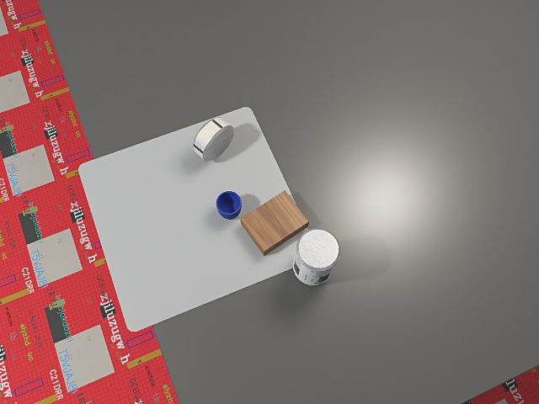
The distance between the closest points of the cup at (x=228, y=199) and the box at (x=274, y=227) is 1 cm.
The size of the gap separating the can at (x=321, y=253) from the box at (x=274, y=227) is 3 cm.
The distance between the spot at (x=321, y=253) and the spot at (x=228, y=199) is 23 cm.
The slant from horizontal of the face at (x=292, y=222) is 0°.
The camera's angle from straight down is 22°.
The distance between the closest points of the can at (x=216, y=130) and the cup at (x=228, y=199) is 8 cm.
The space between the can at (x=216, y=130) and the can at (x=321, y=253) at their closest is 25 cm.
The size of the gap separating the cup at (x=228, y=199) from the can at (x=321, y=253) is 13 cm.
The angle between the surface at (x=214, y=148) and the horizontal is 90°.
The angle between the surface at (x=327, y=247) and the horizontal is 0°.
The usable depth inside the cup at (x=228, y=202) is 3 cm.
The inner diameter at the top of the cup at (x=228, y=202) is 4 cm.
